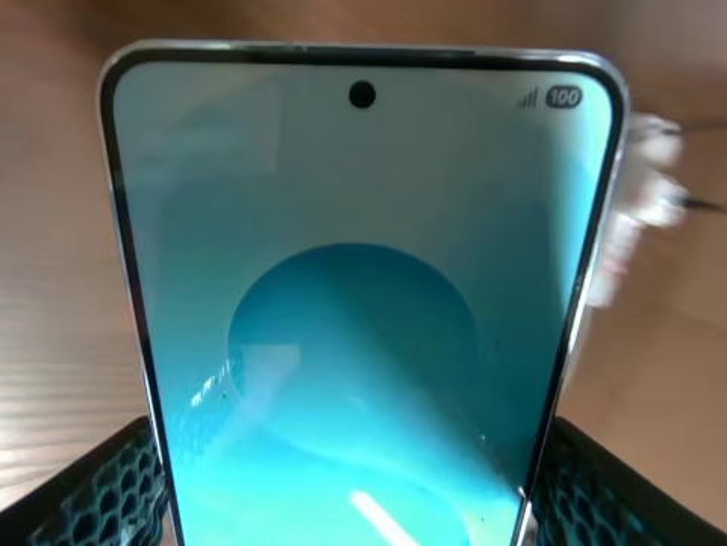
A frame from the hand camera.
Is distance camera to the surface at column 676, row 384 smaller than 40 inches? Yes.
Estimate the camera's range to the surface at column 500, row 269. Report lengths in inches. 2.9 inches.
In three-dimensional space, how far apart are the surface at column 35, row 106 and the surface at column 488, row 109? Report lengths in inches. 7.1 inches.
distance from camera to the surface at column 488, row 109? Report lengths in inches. 2.6 inches.
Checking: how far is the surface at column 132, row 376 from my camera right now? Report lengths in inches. 9.4 inches.
